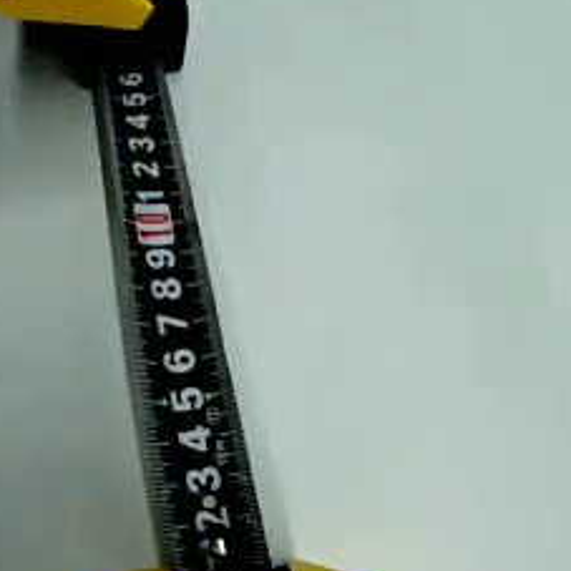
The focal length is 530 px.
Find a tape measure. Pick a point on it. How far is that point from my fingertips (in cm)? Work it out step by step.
Where the fingertips would meet: pixel (244, 546), depth ≈ 12.5 cm
Tape measure: pixel (192, 443), depth ≈ 11.7 cm
Forward = object depth - fingertip depth = 11.7 - 12.5 = -0.8 cm
Right of the fingertips ≈ -1.2 cm
Down from the fingertips ≈ -3.0 cm
Straight-line distance = √(forward² + right² + down²) = √((-0.8)² + (-1.2)² + (-3.0)²) = 3.3 cm
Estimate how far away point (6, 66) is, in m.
0.19
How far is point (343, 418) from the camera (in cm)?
13.7
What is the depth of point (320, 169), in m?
0.16
